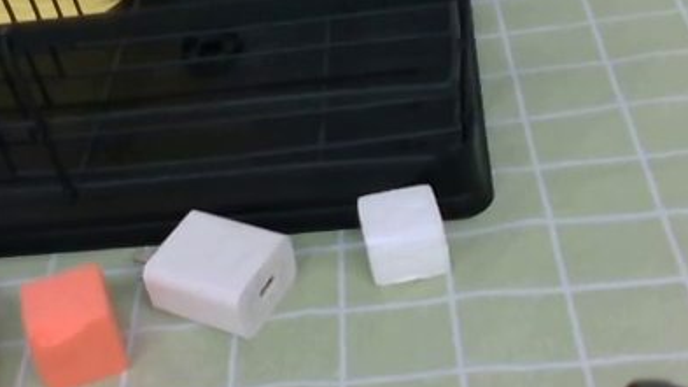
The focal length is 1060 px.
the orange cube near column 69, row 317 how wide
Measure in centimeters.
3.8 cm

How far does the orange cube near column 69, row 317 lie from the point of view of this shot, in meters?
0.456 m

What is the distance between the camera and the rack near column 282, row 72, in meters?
0.612 m

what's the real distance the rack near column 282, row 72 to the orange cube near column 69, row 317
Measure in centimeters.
21.8 cm

